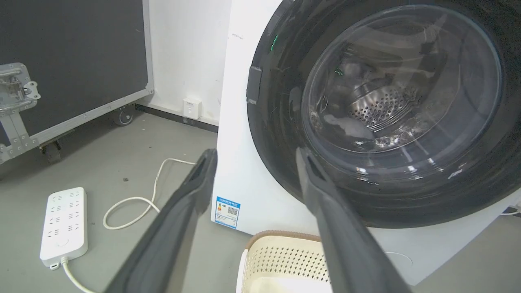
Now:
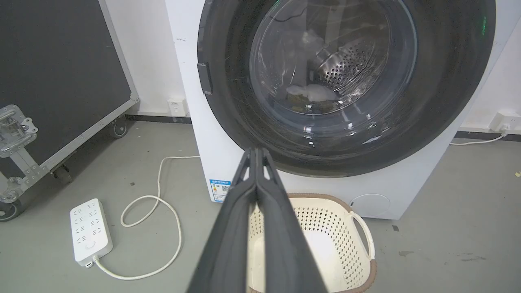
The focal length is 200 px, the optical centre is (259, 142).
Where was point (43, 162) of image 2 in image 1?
[35, 134]
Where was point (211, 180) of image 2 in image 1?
[218, 198]
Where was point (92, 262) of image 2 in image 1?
[58, 264]
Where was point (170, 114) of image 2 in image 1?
[182, 114]
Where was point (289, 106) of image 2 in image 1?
[331, 135]
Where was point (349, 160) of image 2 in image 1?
[390, 212]
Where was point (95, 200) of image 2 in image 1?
[80, 189]
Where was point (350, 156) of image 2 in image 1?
[393, 208]
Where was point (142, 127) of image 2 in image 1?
[149, 120]
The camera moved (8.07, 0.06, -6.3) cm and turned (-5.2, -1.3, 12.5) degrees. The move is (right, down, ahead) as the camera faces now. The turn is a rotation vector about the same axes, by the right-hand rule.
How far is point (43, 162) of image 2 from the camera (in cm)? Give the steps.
Same point in image 1: (35, 134)
Lens distortion: too large to triangulate
Depth ≈ 66.7 cm
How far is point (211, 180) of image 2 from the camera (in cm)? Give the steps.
Same point in image 1: (218, 198)
Lens distortion: small
Without the rotation = (218, 198) rotated by (5.2, 1.3, -12.5) degrees = (234, 186)
Parallax in x = 234 − 211 = 23 px
Pixels from centre = 234 − 259 = -25 px
Depth = (focal length × move right − pixels from centre × move ahead) / parallax = (200 × 8.07 − (-25) × (-6.3)) / 23 = (1614 − 157.5) / 23 = 1456.5 / 23 = 63.3 cm
